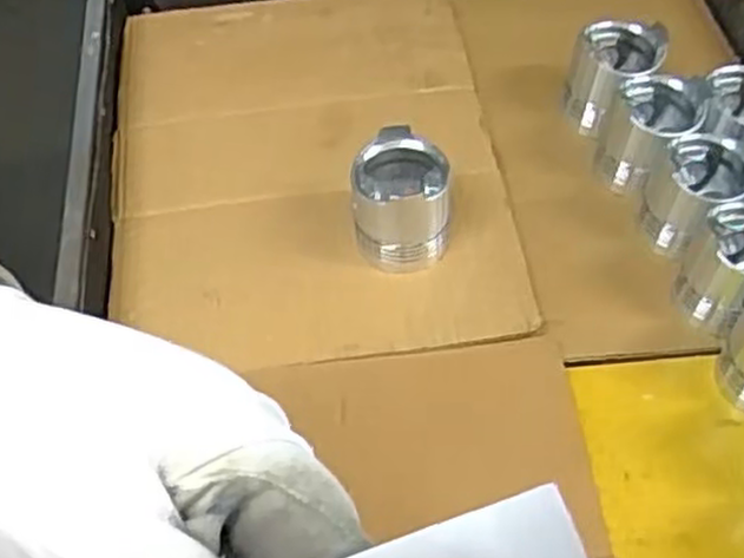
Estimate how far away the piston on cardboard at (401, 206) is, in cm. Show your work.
Endpoints: (400, 125), (400, 270)
Real size ≈ 12.8 cm
Size in the image = 270 - 125 = 145 px
Focal length ≈ 880 px
Distance = focal length · real size / size in the image = 880 · 12.8 / 145 = 77.7 cm
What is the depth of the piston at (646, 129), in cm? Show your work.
Endpoints: (602, 177), (702, 79)
Real size ≈ 13.3 cm
Size in the image = √((702 - 602)² + (177 - 79)²) = 140 px
Distance = focal length · real size / size in the image = 880 · 13.3 / 140 = 83.6 cm
